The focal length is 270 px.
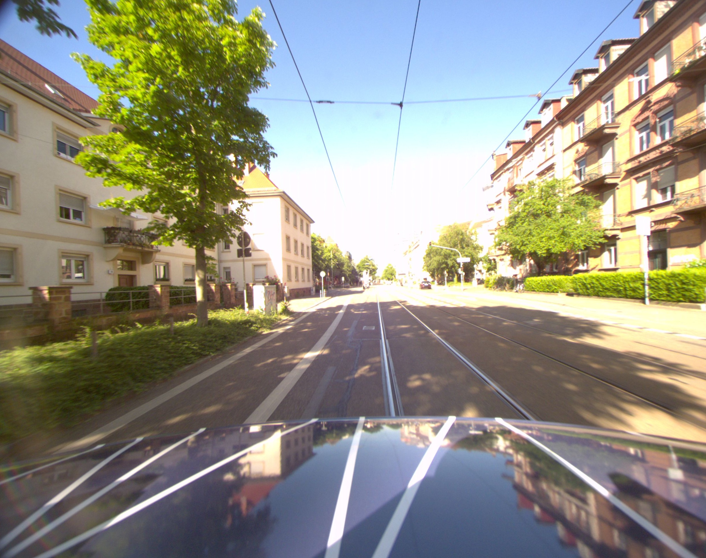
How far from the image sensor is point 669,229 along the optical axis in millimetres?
14949

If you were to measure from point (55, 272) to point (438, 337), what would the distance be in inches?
676

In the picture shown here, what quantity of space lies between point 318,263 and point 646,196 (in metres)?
50.3

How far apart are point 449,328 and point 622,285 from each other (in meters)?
9.73

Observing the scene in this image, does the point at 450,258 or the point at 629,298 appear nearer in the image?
the point at 629,298

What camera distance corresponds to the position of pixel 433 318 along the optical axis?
11823mm

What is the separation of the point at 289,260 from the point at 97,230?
14551 millimetres

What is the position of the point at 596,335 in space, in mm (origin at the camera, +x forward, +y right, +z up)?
(7194, 6850, -1585)

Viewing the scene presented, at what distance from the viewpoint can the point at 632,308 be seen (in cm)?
1145

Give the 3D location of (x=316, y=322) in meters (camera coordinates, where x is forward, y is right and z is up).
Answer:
(11.60, -1.56, -1.88)

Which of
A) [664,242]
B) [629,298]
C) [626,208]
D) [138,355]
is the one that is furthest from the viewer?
[626,208]

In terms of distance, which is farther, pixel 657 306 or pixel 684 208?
pixel 684 208

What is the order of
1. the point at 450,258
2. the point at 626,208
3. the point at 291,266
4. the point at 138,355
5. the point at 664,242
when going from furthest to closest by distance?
the point at 450,258, the point at 291,266, the point at 626,208, the point at 664,242, the point at 138,355

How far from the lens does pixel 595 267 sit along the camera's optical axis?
20.3 meters

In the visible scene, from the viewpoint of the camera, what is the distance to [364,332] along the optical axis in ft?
30.3

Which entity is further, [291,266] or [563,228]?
[291,266]

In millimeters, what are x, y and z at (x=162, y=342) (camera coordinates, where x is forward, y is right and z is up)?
(5645, -3935, -1316)

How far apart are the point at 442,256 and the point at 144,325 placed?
168 feet

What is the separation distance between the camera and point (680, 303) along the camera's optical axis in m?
9.60

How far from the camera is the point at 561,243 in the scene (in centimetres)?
1747

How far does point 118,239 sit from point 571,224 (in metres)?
28.8

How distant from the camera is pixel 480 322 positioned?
10.3 meters

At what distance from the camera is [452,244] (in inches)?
2039
